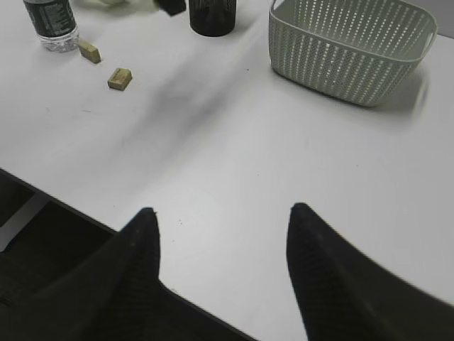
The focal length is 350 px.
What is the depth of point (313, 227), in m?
0.099
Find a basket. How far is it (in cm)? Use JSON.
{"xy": [350, 50], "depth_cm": 41.9}
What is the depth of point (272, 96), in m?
0.492
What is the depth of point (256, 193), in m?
0.392
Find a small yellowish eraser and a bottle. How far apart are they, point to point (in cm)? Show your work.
Small yellowish eraser: at (122, 76), depth ≈ 48.5 cm
Bottle: at (52, 17), depth ≈ 48.9 cm
Offset in the image plane ≈ 12.7 cm
Depth offset = 48.9 − 48.5 = 0.4 cm
Distance = √(offset in the image plane² + depth offset²) = √(12.7² + 0.4²) = 12.7 cm
